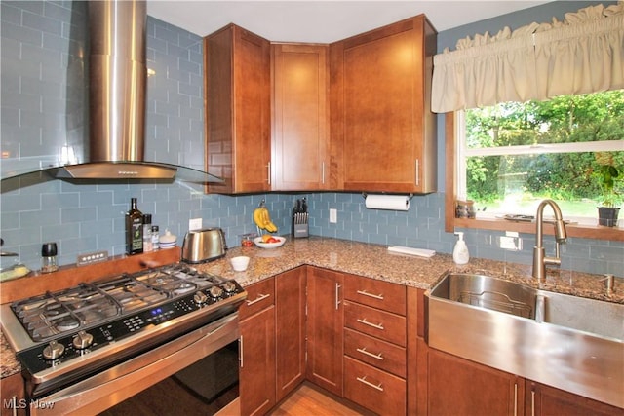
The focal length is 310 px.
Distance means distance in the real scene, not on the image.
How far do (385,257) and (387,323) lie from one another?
480 millimetres

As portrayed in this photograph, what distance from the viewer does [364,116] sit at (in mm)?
2154

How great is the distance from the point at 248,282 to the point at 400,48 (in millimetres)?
1707

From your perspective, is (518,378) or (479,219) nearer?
(518,378)

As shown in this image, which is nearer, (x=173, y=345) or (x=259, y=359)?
(x=173, y=345)

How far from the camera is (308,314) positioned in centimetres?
205

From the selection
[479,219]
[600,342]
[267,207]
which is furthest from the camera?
[267,207]

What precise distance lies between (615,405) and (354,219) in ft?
5.80

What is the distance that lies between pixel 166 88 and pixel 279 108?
75 cm

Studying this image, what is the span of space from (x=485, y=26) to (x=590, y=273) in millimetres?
1596

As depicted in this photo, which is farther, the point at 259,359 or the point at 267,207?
the point at 267,207

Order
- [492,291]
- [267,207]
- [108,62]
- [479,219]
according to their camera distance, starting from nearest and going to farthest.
[108,62], [492,291], [479,219], [267,207]

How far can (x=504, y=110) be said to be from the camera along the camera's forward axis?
2033 mm

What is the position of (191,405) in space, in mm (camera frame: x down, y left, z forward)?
(852, 518, 1341)

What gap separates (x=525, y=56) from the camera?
1.79m

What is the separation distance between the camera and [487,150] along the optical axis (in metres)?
2.09

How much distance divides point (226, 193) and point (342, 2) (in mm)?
1362

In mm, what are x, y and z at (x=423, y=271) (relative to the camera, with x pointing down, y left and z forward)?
(369, -650, 1813)

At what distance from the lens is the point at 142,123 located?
1.52m

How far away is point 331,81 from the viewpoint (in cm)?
230

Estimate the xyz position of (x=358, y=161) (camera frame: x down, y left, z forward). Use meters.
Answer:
(-0.33, -0.33, 2.21)

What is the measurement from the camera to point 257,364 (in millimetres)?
1725

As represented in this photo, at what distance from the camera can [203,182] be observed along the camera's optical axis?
2.22m
